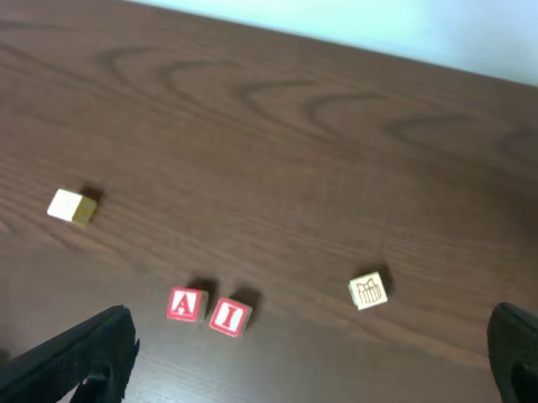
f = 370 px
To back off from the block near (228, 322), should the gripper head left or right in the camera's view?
right
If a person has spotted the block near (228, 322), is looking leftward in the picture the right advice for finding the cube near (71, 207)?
yes
